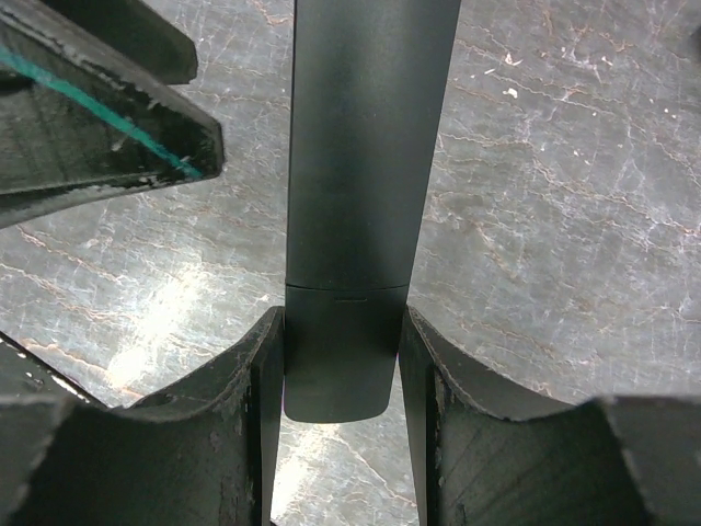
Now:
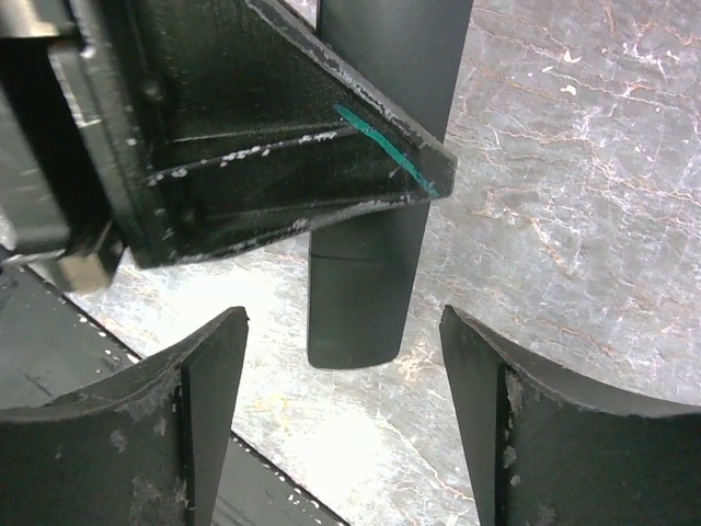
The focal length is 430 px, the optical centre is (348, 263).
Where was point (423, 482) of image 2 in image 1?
[372, 492]
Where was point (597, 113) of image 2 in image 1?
[538, 116]
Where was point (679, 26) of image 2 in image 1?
[613, 33]
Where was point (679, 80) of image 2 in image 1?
[613, 85]
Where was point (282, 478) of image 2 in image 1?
hidden
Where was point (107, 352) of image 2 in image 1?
[29, 374]
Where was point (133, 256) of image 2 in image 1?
moved
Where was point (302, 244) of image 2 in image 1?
[242, 253]
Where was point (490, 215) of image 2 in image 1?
[434, 219]
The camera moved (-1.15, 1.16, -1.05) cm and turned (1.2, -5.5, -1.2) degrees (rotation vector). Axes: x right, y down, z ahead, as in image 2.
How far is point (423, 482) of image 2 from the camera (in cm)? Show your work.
In image 1: (372, 492)
Lens distortion: small
With the camera's turn undone = (372, 492) rotated by (-1.2, 5.5, 1.2) degrees = (409, 507)
Disparity in y = 507 − 482 = 25 px
Pixels from centre = 507 − 263 = 244 px
Depth = (focal length × move down − pixels from centre × move ahead) / disparity = (430 × 1.16 − 244 × (-1.05)) / 25 = (498.8 − (-256.2)) / 25 = 755 / 25 = 30.2 cm
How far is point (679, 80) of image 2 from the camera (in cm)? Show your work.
In image 1: (613, 85)
Lens distortion: small
With the camera's turn undone = (613, 85) rotated by (-1.2, 5.5, 1.2) degrees = (675, 90)
Disparity in y = 90 − 80 = 10 px
Pixels from centre = 90 − 263 = -173 px
Depth = (focal length × move down − pixels from centre × move ahead) / disparity = (430 × 1.16 − (-173) × (-1.05)) / 10 = (498.8 − 181.65) / 10 = 317.15 / 10 = 31.7 cm
